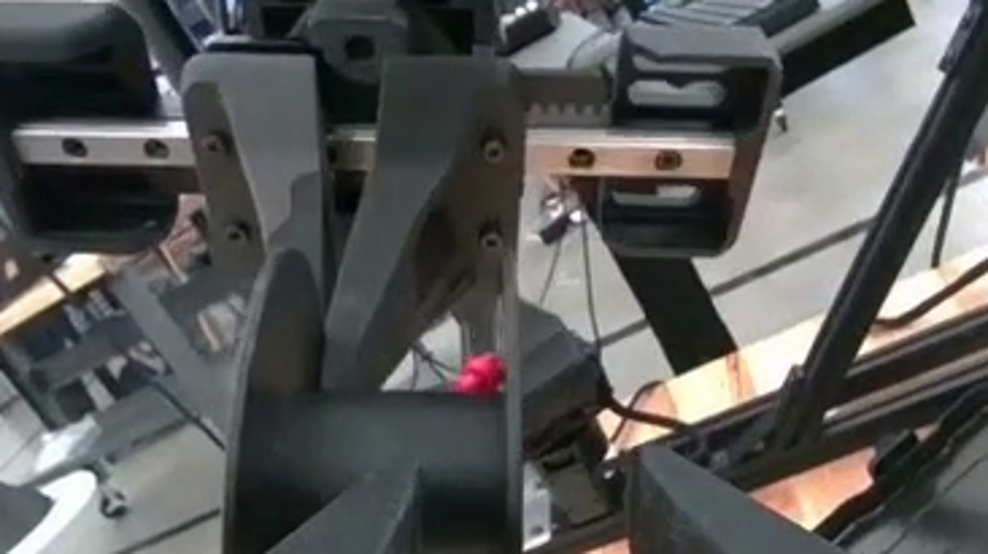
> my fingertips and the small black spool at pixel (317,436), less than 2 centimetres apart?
No.
